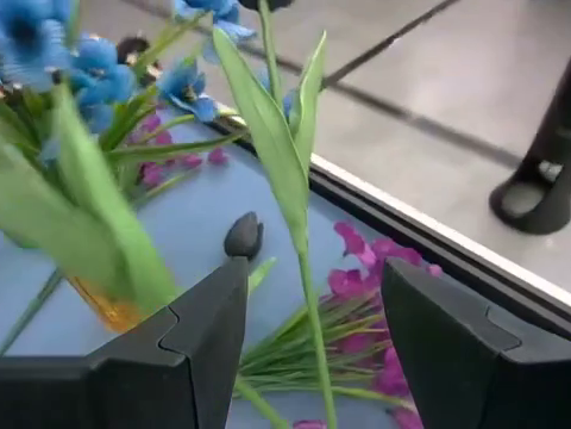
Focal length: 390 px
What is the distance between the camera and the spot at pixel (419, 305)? 3.3in
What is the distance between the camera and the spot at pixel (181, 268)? 14.3in
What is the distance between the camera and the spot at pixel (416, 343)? 3.4in
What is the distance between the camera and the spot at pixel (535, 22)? 82.3in
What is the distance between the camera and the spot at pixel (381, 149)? 64.3in
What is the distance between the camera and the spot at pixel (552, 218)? 48.5in
